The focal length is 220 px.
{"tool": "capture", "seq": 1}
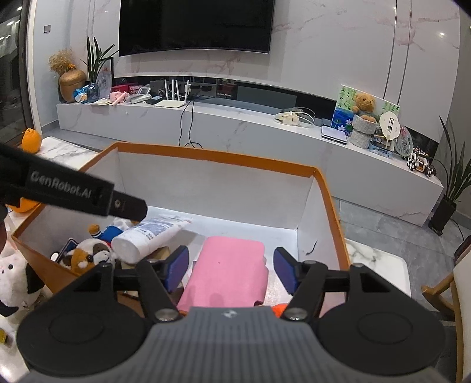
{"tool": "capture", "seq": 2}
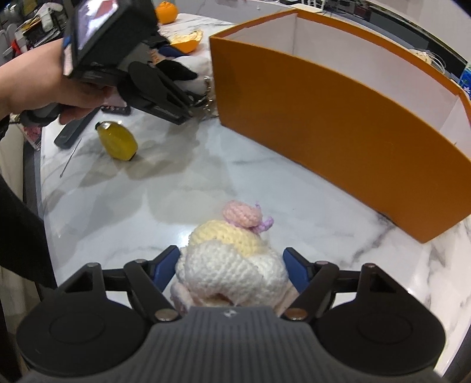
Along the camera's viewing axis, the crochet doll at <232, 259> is 10 cm out.
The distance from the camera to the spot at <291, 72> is 15 cm.
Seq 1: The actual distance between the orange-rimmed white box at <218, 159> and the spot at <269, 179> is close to 7 cm.
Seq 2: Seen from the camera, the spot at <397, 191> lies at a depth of 16 cm.
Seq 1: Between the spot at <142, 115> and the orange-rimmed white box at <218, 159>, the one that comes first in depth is the orange-rimmed white box at <218, 159>.
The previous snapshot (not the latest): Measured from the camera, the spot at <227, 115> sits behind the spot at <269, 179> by 95 cm.
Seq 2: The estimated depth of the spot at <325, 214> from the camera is 20 cm.
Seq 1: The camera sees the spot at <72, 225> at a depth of 21 cm.
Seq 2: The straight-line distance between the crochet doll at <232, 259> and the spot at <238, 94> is 17 cm.
